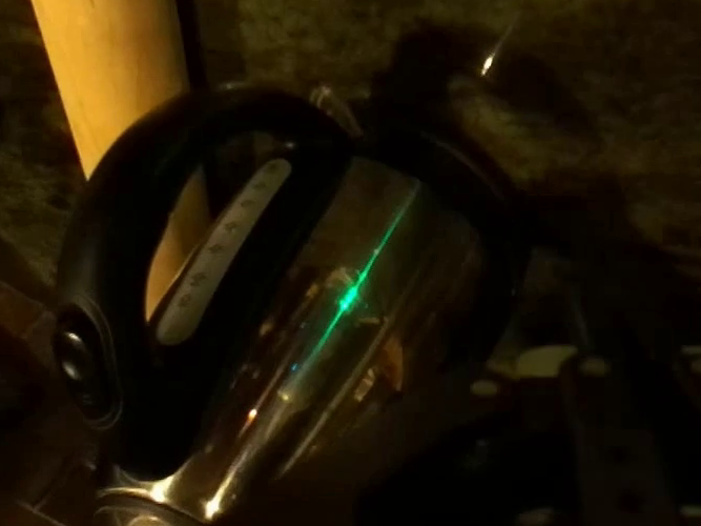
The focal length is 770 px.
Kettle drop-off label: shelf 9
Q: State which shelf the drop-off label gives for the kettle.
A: The label gives shelf 9 for the kettle.
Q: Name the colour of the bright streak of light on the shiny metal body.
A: Green
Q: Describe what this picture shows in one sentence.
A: A shiny metal electric kettle with a black handle and a water-level window appears tilted in a dimly lit scene, with a green light reflecting off its body and a pale, light-brown cylindrical object behind it.
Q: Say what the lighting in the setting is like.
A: Dim, with a warm yellowish glow
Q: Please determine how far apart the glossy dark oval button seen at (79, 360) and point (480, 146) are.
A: roughly 21.5 cm
